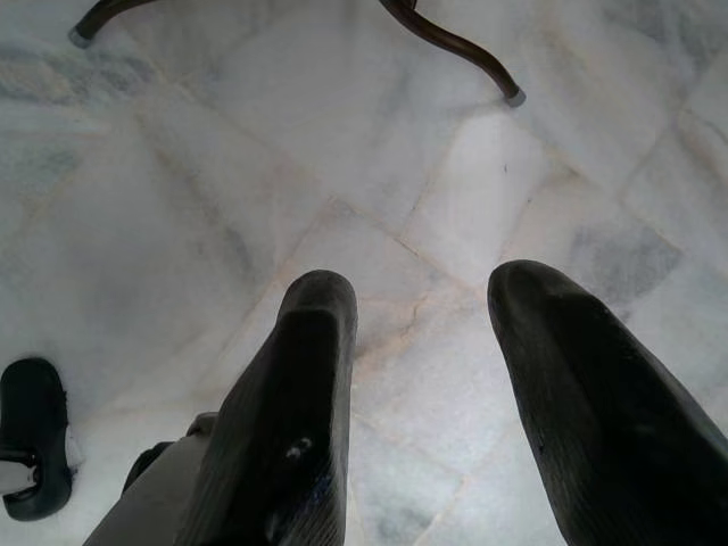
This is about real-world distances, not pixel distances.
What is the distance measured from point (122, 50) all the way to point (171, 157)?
0.168m

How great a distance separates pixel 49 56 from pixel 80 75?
0.048m

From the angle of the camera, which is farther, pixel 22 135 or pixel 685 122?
pixel 685 122

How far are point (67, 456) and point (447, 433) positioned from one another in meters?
0.512

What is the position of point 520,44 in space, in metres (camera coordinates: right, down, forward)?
(0.241, -0.344, 0.709)

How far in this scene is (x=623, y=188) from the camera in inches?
28.01

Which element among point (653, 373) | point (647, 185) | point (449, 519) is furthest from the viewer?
point (647, 185)

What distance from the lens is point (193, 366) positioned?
2.050 ft

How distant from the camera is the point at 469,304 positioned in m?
0.671

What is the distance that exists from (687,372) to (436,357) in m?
0.400

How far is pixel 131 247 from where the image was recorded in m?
0.629

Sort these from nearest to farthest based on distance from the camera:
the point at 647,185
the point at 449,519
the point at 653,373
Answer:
the point at 653,373
the point at 449,519
the point at 647,185

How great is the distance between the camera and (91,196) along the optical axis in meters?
0.628

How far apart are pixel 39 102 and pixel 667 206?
3.065ft

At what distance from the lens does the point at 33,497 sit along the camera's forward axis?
22.24 inches

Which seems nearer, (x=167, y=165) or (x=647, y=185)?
(x=167, y=165)

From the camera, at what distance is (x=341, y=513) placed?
0.227 feet

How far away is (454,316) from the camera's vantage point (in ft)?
2.190

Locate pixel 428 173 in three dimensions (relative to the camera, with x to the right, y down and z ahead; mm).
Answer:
(94, -139, 680)

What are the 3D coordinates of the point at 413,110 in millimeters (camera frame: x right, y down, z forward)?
(73, -233, 684)

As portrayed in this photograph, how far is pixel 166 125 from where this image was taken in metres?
0.645

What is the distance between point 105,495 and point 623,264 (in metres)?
0.807
